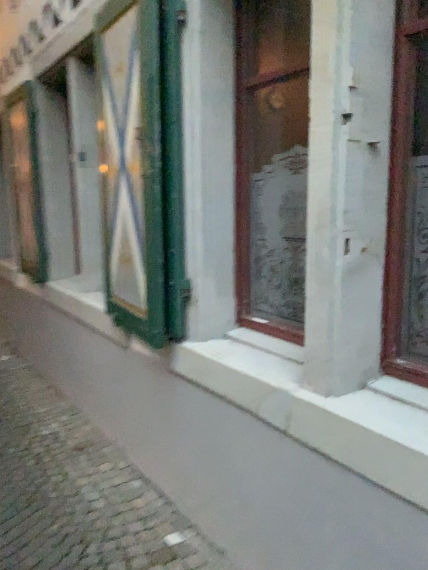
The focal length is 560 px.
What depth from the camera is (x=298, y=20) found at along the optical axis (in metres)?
2.31

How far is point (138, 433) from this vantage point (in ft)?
9.26

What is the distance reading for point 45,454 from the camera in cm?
325

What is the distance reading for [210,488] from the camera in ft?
7.28

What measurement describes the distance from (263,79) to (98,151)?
91cm

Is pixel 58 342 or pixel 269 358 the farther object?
pixel 58 342

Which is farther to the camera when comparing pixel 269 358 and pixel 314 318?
pixel 269 358

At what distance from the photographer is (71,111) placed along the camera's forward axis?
3.59 m

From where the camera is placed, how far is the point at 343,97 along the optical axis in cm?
153

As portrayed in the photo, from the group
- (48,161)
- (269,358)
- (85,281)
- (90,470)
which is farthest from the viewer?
(48,161)

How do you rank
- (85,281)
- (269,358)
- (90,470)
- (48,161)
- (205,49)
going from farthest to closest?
1. (48,161)
2. (85,281)
3. (90,470)
4. (205,49)
5. (269,358)

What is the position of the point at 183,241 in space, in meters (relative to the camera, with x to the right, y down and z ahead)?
(-0.12, -0.18, 2.28)

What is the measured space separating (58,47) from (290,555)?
3.06 meters

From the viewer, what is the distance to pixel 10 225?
4.66 metres

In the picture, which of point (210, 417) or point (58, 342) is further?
point (58, 342)

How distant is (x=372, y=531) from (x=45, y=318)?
3483mm

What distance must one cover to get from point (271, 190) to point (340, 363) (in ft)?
2.63

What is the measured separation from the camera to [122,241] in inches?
100

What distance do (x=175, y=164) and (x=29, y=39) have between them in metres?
2.44

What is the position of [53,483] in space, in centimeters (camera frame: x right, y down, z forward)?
(-82, 101, 290)

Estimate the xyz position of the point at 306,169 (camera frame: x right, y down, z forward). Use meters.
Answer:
(0.27, -0.33, 1.62)

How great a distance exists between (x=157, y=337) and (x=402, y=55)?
4.58ft

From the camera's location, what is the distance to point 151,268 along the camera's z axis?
7.60ft
